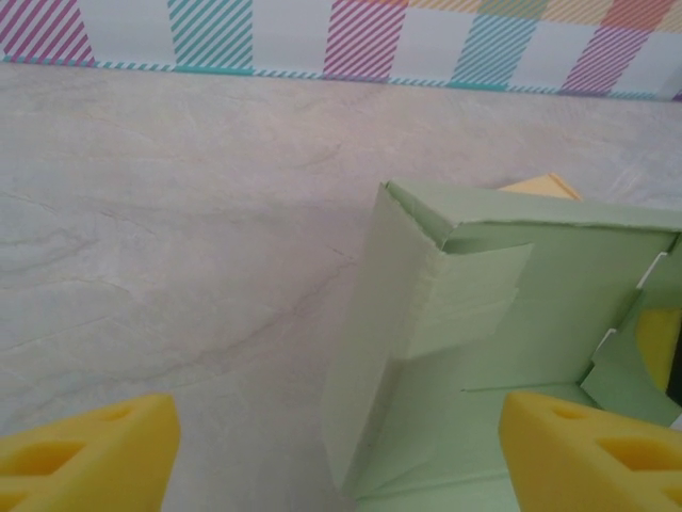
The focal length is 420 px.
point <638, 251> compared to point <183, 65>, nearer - point <638, 251>
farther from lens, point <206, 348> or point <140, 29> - point <140, 29>
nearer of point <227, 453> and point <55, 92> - point <227, 453>
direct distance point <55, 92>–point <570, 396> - 506 millimeters
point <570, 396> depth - 213 millimeters
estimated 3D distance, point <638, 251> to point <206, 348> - 249 millimeters
